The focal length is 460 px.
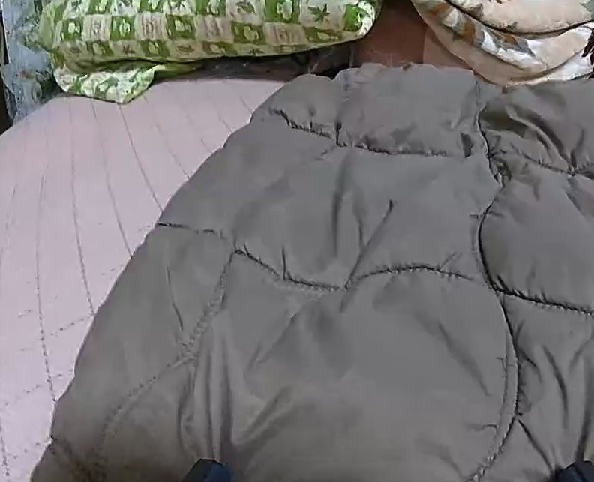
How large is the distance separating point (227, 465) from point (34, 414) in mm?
154

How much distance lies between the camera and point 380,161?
7.91 inches

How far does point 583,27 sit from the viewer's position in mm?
484

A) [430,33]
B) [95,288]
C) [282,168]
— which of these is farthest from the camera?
[430,33]

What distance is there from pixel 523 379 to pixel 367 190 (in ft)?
0.33

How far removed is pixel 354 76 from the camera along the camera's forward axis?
0.27 m

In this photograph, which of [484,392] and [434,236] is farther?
[434,236]

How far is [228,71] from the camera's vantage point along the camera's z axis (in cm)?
65.5

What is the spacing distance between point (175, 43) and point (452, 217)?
55.3cm

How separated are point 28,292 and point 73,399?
0.673 ft

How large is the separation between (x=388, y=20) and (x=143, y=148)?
0.35 meters

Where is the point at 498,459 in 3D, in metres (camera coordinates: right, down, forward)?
(0.043, 0.047, 0.085)

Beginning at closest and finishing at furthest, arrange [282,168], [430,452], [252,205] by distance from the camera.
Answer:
[430,452]
[252,205]
[282,168]

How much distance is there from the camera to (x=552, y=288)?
11.8 cm

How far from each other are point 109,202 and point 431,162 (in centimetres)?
28.4

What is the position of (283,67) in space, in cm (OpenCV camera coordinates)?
(-2.9, -25.5, 64.7)

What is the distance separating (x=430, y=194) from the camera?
169 mm

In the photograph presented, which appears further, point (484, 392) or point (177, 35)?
point (177, 35)

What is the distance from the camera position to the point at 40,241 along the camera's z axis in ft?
1.10

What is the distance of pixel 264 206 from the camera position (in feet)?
0.59

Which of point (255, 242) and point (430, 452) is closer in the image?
point (430, 452)

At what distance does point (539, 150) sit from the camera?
0.19 metres

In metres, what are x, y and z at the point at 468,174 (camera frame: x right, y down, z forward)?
(0.068, -0.029, 0.178)
